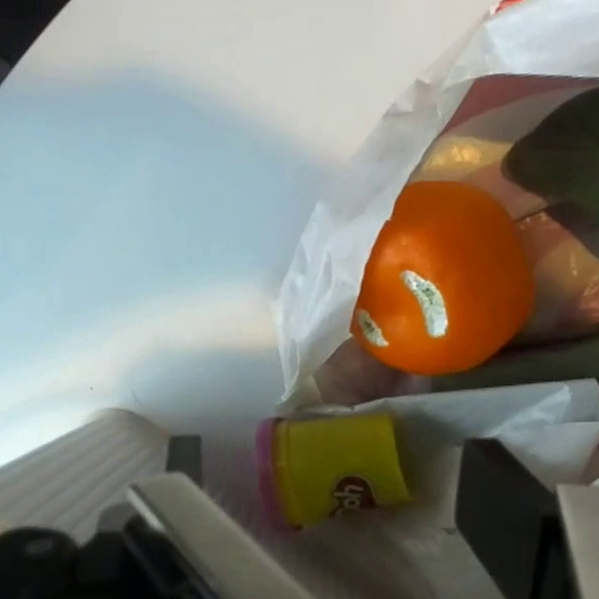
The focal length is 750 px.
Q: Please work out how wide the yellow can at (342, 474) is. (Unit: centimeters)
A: 5.5 cm
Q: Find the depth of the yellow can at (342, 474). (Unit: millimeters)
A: 296 mm
